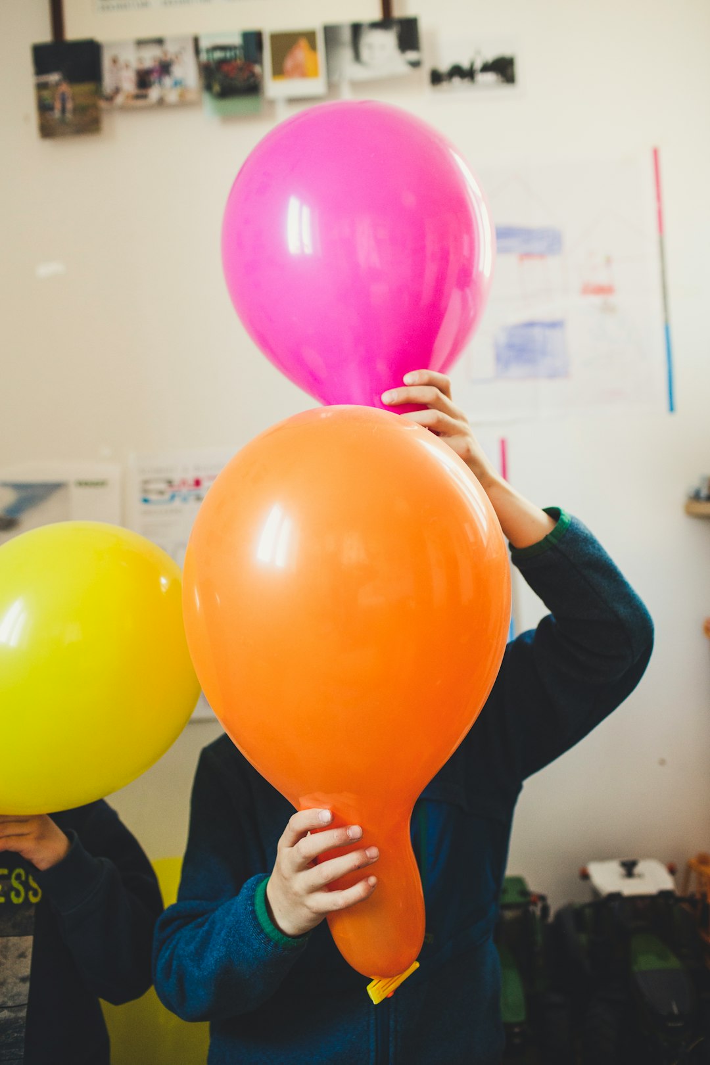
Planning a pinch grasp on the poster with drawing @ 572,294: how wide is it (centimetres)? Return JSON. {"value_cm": 27.6}
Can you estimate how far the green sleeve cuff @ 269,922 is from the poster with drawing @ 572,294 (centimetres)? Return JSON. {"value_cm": 106.1}
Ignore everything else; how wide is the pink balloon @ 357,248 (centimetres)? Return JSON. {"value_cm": 19.9}
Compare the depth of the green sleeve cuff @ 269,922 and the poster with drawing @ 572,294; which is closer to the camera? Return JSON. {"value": "green sleeve cuff"}
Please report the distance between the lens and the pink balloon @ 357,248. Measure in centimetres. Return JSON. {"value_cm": 59.9}
